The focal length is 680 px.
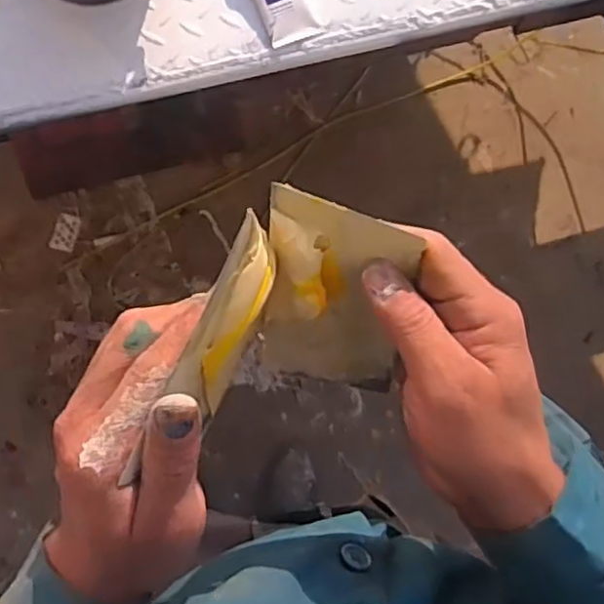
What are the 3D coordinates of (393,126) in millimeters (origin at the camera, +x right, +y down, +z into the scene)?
(215, -412, 1559)

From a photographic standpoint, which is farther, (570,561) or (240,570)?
(240,570)

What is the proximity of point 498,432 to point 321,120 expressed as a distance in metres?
1.454

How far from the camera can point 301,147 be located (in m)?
1.584

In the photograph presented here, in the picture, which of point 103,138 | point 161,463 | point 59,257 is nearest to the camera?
point 161,463

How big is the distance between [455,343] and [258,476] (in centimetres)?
123.2

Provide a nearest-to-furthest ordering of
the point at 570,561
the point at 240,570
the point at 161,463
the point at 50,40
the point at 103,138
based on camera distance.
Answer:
the point at 161,463
the point at 570,561
the point at 240,570
the point at 50,40
the point at 103,138

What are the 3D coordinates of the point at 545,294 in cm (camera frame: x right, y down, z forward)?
(57.5, -2.1, 158.8)

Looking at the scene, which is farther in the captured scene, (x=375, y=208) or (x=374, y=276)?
(x=375, y=208)

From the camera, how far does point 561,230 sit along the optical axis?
5.282 feet

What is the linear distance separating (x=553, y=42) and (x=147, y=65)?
4.434 feet

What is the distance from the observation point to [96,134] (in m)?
1.160

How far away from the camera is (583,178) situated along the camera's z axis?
1.642 m

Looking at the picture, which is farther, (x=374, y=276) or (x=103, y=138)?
(x=103, y=138)

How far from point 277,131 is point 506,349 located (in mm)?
1417

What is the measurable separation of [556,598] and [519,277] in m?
1.310

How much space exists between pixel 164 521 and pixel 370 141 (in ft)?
4.462

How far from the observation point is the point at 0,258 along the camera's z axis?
60.77 inches

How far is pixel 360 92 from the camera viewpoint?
1.668m

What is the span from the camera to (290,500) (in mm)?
1442

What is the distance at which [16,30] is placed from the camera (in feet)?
2.251

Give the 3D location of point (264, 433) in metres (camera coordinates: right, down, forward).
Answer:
(-0.079, 0.282, 1.470)

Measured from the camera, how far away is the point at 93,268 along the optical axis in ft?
5.079
